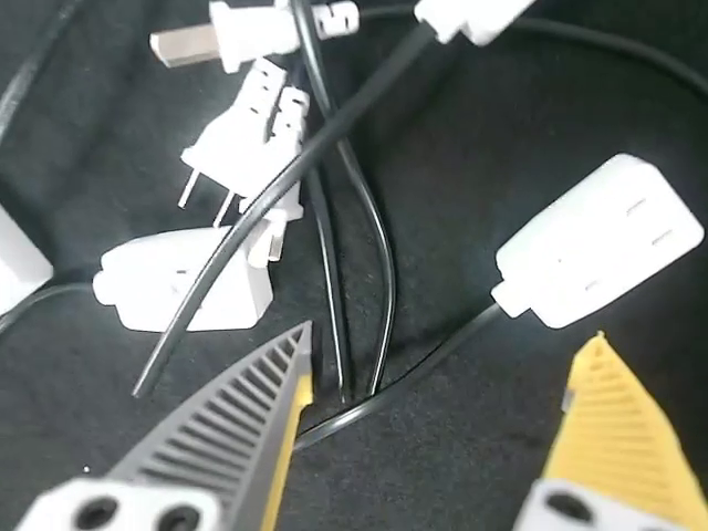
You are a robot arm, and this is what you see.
A grasp on the white outlet socket requires a jaw opening of about 3.3 cm.
As the crow flies, the white outlet socket at column 604, row 259 to the loose two-prong plug at column 238, row 151 is 11.0 cm.
